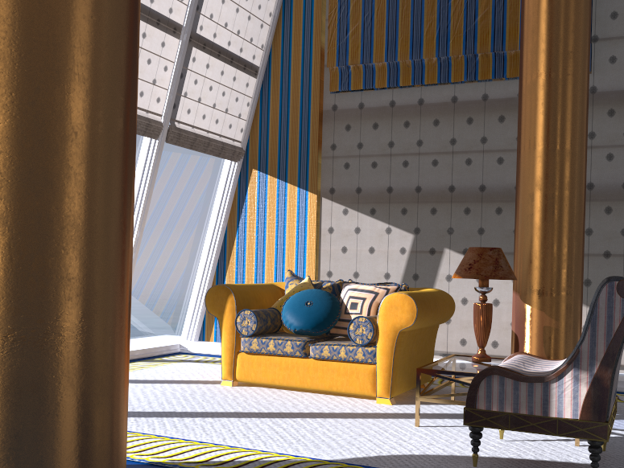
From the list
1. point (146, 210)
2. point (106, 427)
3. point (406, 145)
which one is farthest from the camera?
point (406, 145)

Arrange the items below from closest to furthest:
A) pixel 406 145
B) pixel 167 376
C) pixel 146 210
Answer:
1. pixel 167 376
2. pixel 146 210
3. pixel 406 145

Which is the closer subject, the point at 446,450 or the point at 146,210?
the point at 446,450

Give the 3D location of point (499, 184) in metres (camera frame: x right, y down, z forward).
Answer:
(1.84, -0.49, 6.98)

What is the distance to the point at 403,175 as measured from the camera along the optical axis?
7.41 m

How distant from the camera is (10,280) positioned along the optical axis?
1126 millimetres

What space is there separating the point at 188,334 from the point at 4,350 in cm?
731

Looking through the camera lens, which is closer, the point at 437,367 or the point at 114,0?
the point at 114,0

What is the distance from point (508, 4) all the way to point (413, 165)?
1.78 meters

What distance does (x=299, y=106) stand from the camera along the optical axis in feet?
26.1

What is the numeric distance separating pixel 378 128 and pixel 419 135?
18.2 inches

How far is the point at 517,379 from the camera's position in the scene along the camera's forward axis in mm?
3341

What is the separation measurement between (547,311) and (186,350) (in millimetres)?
4279

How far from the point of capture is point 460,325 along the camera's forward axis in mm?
7062

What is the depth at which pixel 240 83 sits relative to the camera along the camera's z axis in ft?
25.7

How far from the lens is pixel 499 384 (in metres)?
3.39

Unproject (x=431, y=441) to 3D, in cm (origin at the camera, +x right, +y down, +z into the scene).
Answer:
(69, 119, 401)

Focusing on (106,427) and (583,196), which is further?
(583,196)

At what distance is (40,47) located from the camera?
1162mm

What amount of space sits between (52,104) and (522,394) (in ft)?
9.09

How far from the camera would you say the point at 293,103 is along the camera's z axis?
7.99 meters

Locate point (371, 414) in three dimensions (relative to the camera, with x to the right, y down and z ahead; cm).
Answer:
(40, 121, 473)

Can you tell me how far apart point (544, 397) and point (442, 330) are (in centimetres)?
385
